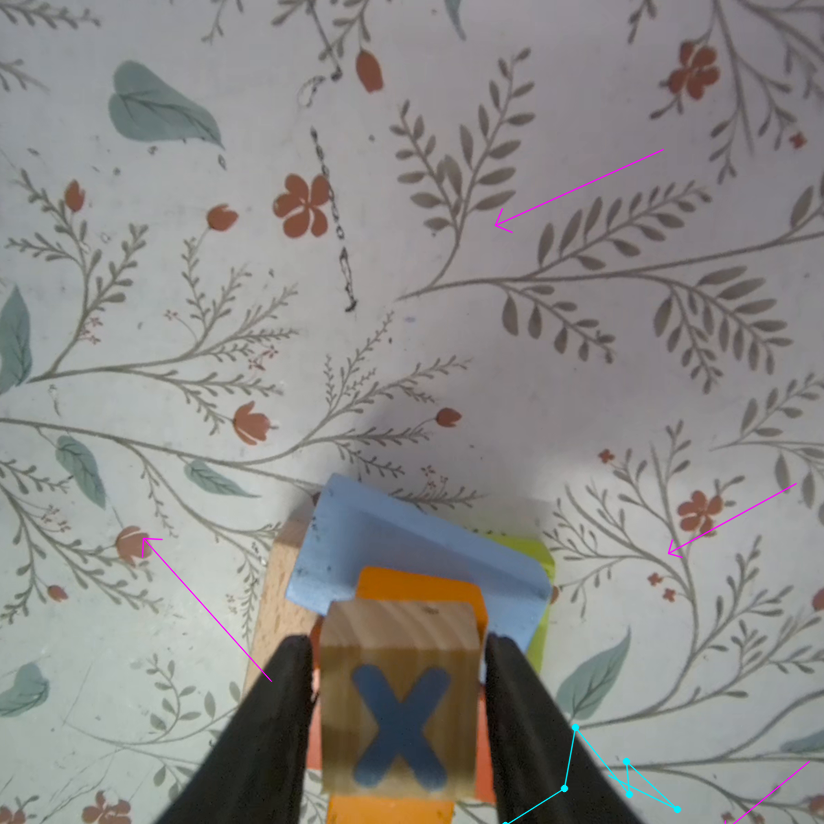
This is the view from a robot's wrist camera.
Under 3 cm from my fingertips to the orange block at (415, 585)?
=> yes
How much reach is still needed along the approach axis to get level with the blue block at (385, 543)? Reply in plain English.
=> The approach-axis offset between the TCP and the blue block at (385, 543) is 2.3 cm.
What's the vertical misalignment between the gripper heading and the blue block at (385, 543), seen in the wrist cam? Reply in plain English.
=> The vertical component of the blue block at (385, 543)'s offset from the gripper axis, in the wrist image, is 0.9 cm up.
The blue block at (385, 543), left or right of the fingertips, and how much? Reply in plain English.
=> Measured left/right from the fingertips, the blue block at (385, 543) sits 0.2 cm left.
